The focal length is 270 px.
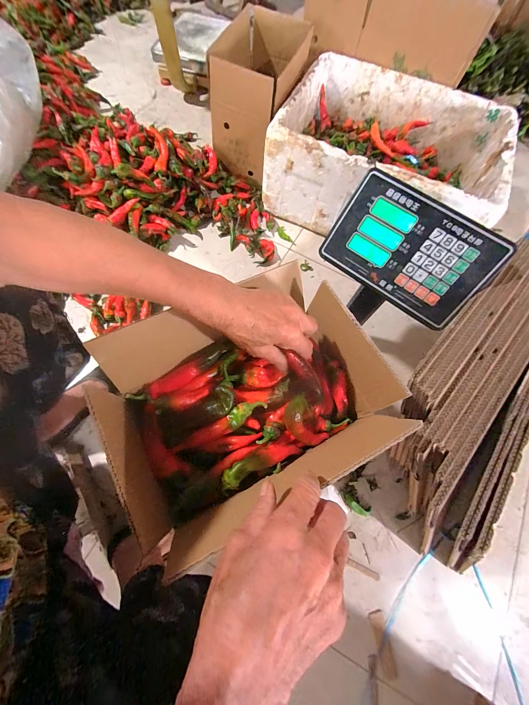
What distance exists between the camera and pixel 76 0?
1.304 metres

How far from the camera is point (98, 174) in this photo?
0.706 meters

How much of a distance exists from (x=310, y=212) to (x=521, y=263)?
0.527 m

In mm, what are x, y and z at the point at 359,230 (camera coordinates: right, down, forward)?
(151, -196, 438)

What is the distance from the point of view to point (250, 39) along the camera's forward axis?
75.2 cm

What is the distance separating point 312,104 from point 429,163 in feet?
1.344

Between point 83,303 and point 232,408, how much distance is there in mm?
601

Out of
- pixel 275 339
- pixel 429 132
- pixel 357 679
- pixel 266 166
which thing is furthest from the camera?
pixel 429 132

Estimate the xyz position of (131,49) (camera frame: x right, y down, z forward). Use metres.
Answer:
(-0.612, -1.390, 1.218)

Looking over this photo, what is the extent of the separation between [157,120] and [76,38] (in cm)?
71.1

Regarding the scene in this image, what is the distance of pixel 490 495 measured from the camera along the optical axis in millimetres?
333

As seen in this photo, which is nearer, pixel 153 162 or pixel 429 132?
pixel 153 162

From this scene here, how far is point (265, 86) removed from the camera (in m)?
0.650

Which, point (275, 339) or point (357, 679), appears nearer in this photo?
point (275, 339)

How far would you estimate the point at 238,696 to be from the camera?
0.460 feet

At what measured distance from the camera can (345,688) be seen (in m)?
0.482

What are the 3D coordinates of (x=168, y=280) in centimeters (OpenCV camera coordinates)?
(-8.9, -6.6, 24.7)

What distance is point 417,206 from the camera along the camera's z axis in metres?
0.401

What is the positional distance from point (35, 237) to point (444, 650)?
2.794 feet

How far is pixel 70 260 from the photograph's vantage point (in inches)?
8.69

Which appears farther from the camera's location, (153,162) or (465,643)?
(153,162)

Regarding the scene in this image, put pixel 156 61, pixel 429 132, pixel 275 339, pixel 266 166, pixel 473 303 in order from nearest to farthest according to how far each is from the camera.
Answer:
pixel 275 339 < pixel 473 303 < pixel 266 166 < pixel 429 132 < pixel 156 61

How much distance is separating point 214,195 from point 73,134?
0.425 m
